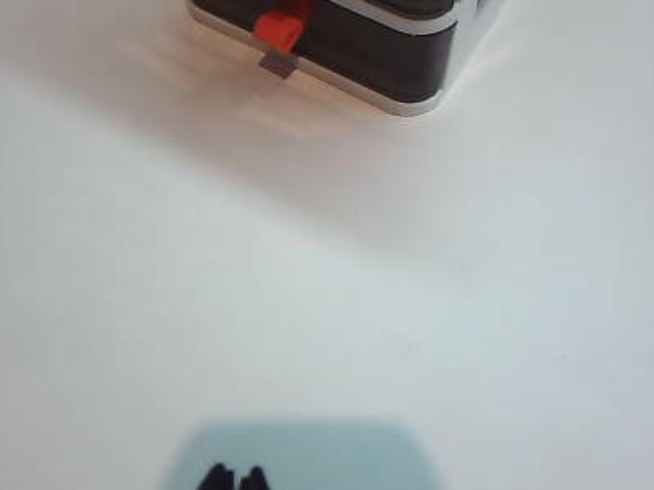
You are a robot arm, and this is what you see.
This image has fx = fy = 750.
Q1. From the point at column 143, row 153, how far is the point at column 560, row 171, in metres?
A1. ~0.172m

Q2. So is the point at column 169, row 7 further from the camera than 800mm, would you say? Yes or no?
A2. no

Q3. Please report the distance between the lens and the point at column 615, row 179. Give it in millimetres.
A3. ~306mm

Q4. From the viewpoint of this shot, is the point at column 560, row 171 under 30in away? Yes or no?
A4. yes

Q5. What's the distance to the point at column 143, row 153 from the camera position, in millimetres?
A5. ~311mm

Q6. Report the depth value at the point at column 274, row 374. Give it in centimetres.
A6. ~26.7cm

